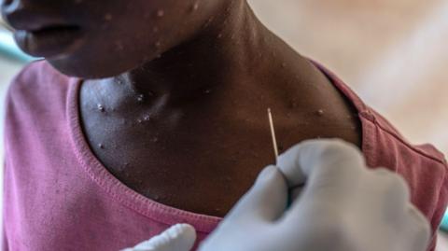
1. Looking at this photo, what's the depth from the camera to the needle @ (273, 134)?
520mm
